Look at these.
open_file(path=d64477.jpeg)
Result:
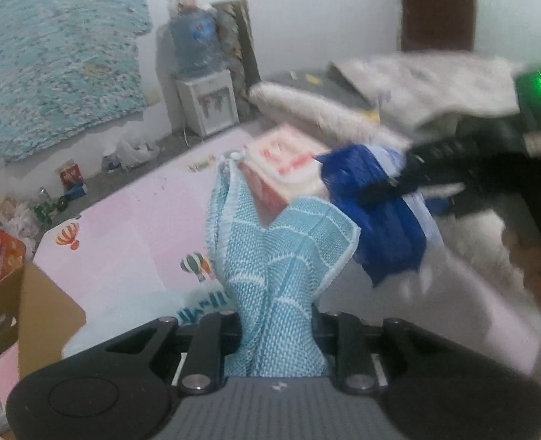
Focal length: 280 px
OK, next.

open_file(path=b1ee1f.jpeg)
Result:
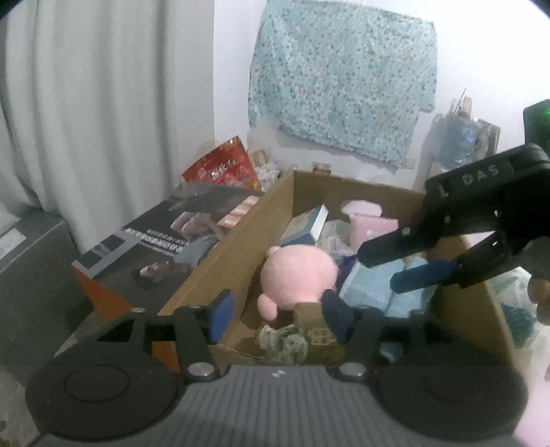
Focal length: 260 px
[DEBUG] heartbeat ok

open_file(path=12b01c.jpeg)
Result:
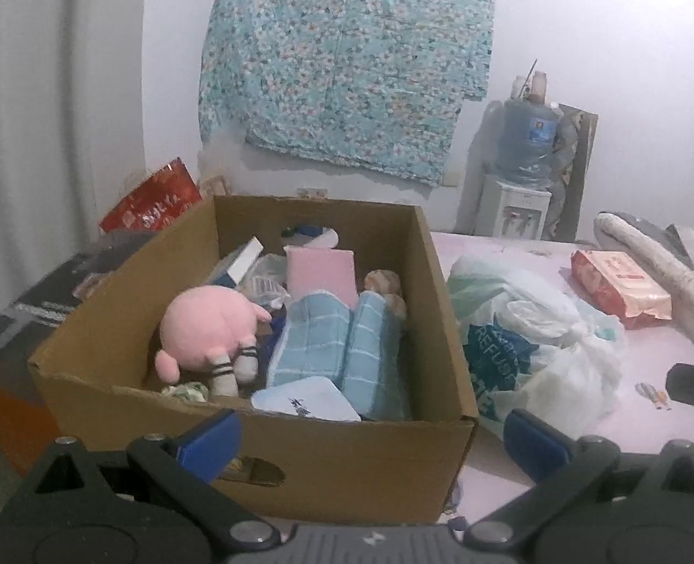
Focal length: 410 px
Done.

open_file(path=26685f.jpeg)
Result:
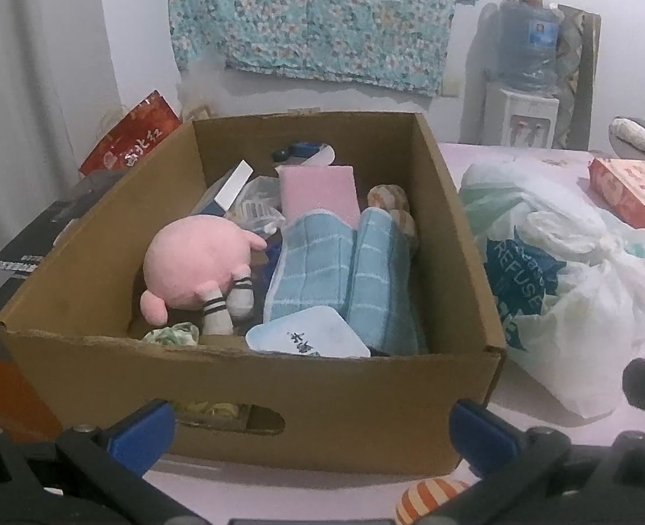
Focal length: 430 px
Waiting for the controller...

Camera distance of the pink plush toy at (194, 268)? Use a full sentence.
Relative to the camera, the pink plush toy at (194, 268) sits at a depth of 310 mm.

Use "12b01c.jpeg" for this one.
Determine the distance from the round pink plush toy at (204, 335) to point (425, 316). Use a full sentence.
The estimated distance from point (425, 316) to the round pink plush toy at (204, 335) is 176 mm.

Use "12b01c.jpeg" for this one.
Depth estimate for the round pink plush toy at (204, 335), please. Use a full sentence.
The depth at the round pink plush toy at (204, 335) is 320 mm.

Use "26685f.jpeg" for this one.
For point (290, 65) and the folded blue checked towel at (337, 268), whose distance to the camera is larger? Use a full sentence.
Of point (290, 65) and the folded blue checked towel at (337, 268), the camera is farther from point (290, 65).

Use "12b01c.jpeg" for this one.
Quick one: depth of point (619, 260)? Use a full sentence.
From the lens, point (619, 260) is about 489 mm away.

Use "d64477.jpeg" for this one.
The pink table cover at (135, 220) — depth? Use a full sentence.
The distance from the camera to the pink table cover at (135, 220) is 413 mm.

